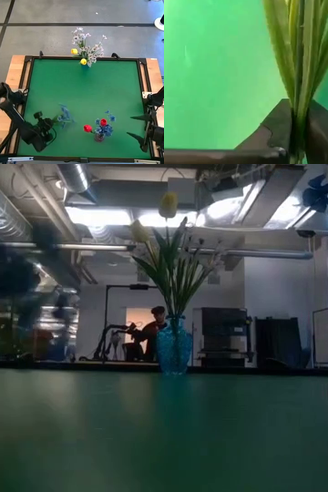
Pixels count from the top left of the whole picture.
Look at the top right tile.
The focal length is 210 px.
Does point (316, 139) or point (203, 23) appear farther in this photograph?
point (203, 23)

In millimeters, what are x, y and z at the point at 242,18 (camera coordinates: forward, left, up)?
(187, 3, 58)

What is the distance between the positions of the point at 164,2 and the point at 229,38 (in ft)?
0.296

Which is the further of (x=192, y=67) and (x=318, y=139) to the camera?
(x=192, y=67)

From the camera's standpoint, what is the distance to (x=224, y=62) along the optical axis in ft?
0.617

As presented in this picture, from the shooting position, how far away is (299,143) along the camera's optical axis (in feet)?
0.261

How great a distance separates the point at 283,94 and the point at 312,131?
98mm

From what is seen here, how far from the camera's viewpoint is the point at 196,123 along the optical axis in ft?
0.631

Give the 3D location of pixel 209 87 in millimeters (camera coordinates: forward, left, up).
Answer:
(192, 32, -5)

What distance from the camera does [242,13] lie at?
188mm

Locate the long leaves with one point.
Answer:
[310,37]

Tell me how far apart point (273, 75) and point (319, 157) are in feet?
0.375

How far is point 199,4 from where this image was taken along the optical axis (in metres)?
0.207

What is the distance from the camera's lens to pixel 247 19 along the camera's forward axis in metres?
0.185

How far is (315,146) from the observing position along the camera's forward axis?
6.2 cm

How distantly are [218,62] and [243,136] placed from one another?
0.068m

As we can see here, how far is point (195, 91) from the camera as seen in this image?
0.645 feet

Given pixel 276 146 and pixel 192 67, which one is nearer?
pixel 276 146
